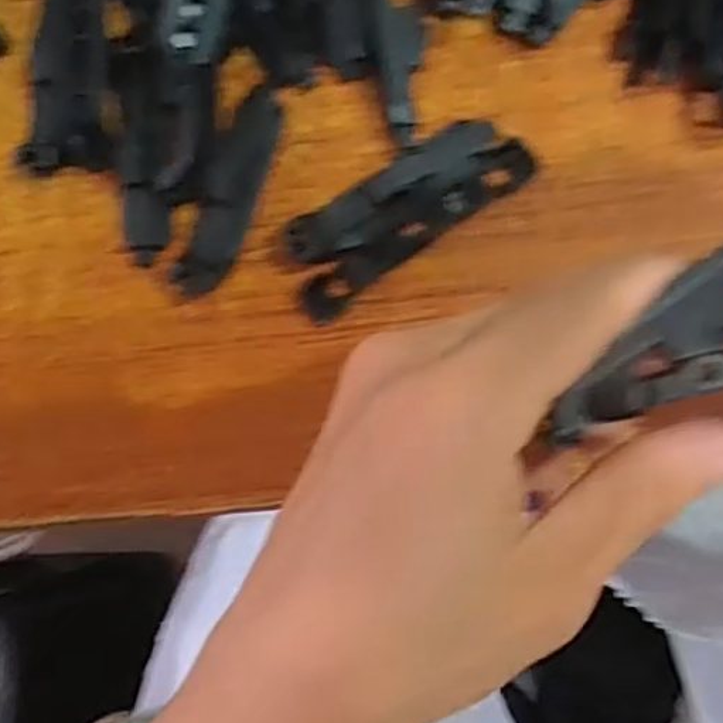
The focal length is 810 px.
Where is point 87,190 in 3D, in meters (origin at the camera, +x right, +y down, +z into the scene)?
(-0.096, -0.060, 0.283)

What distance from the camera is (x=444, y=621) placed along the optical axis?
0.478 feet

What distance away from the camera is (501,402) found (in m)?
0.14

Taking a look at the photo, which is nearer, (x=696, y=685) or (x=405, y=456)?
(x=405, y=456)

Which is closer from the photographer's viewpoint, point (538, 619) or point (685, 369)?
point (538, 619)

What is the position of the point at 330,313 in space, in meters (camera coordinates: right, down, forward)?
(-0.010, -0.016, 0.266)

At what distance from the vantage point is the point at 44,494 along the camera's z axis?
273 millimetres

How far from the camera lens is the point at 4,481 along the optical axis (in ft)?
0.90

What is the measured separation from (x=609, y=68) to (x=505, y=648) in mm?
195

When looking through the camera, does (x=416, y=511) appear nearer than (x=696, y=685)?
Yes

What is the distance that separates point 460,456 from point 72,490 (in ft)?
0.57

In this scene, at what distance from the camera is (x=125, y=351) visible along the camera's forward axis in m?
0.28

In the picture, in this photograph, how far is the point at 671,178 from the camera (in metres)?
0.26

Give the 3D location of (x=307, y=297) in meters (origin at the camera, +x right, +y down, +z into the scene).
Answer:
(-0.018, -0.021, 0.265)

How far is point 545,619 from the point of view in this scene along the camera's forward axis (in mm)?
150

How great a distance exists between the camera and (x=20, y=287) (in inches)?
11.13

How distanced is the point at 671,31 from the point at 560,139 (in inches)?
1.76

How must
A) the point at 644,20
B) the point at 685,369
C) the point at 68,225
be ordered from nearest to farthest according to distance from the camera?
the point at 685,369 → the point at 644,20 → the point at 68,225

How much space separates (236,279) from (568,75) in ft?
0.42

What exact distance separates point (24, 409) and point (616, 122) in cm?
21.9

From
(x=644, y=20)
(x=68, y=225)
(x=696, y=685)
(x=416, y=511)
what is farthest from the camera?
(x=696, y=685)

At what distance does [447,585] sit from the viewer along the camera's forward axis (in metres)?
0.15

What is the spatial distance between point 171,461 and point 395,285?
0.10 meters
